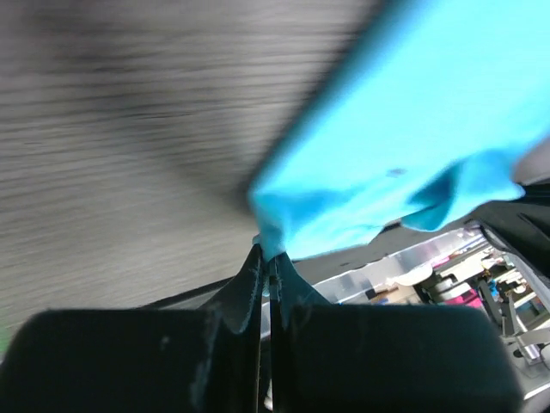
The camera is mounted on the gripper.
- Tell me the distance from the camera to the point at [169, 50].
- The estimated depth of the point at [169, 50] from the camera is 0.066 m.
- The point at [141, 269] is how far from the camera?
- Measured from the camera, the point at [141, 269] is 0.155 m away.
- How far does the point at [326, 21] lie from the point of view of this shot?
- The picture puts the point at [326, 21] at a depth of 0.075 m.
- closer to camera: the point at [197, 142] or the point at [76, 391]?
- For the point at [197, 142] versus the point at [76, 391], closer to the camera is the point at [76, 391].
